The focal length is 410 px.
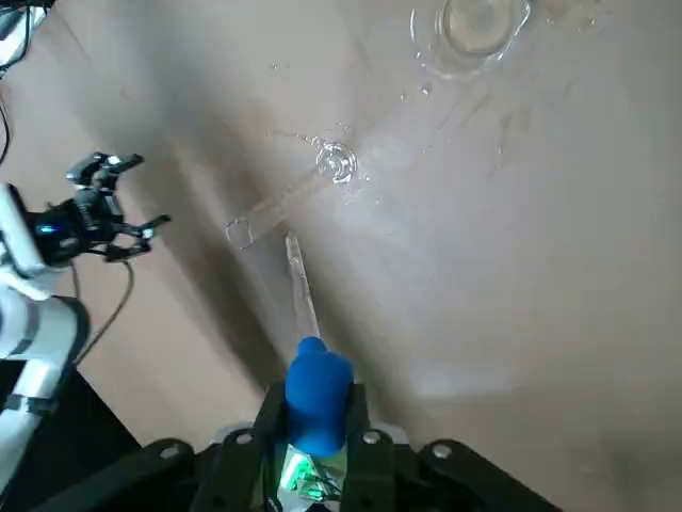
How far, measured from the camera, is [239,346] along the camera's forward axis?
0.894m

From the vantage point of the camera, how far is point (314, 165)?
61.2 cm

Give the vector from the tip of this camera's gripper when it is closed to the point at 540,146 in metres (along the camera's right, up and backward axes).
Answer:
(0.241, 0.185, -0.324)

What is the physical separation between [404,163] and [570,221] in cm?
22.0

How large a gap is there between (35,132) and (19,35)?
0.183 m

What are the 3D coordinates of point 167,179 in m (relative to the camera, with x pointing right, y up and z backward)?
(-0.315, 0.141, -0.743)

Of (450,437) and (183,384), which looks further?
(183,384)

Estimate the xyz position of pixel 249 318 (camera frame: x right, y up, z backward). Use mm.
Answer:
(-188, -123, -837)

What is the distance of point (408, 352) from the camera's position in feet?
2.329

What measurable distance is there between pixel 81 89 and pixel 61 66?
49 mm

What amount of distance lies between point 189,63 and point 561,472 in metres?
0.897

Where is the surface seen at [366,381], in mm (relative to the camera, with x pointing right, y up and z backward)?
(45, -236, -787)

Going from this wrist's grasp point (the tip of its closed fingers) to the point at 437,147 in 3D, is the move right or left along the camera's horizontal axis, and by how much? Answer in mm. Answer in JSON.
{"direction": "right", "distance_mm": 130}

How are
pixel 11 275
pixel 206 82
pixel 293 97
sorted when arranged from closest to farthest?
pixel 11 275, pixel 293 97, pixel 206 82

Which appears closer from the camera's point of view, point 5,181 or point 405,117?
point 405,117

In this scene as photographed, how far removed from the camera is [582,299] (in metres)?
0.546

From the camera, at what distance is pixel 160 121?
0.685 m

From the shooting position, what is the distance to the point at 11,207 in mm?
467

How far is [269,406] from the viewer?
12.8 cm

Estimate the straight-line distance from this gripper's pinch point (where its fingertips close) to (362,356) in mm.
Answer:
619

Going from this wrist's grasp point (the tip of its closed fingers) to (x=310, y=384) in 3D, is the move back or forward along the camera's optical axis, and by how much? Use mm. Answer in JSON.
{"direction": "back", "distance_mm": 21}

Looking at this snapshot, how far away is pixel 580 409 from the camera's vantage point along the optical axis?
0.627m

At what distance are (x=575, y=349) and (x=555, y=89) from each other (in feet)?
1.170

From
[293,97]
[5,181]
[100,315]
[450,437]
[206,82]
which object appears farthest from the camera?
[100,315]

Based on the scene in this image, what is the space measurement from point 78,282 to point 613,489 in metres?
1.215

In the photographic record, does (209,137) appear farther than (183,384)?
No

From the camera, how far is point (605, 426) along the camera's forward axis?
2.046 feet
